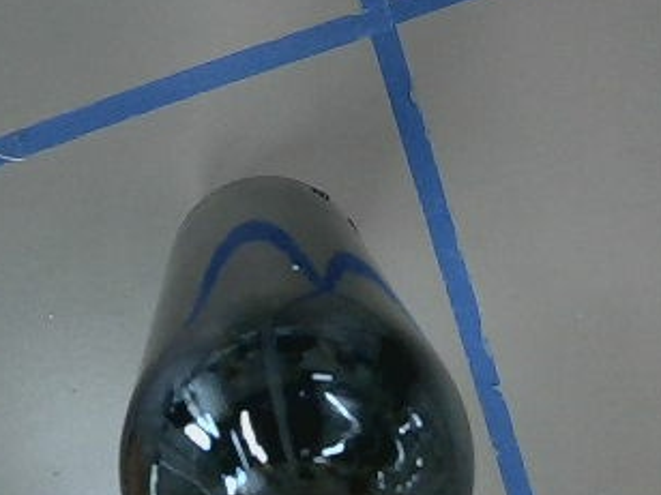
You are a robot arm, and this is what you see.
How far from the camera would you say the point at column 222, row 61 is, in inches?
14.7in

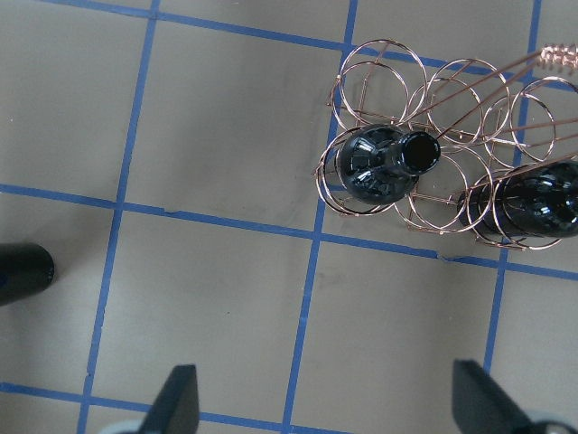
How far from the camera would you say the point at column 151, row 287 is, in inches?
20.1in

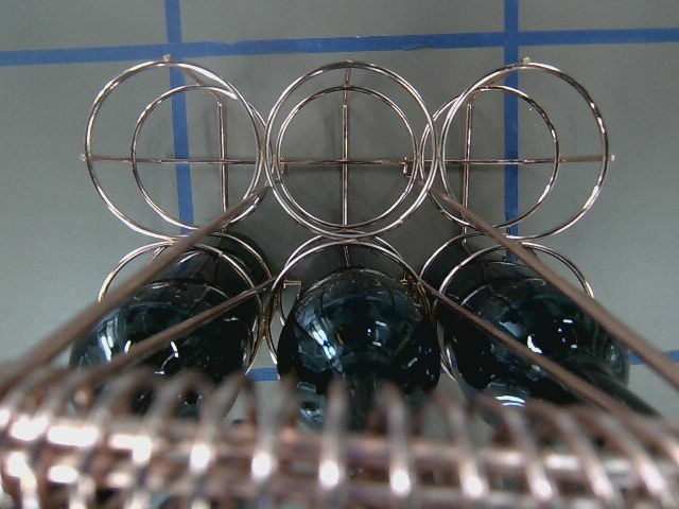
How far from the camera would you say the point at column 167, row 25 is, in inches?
13.4in

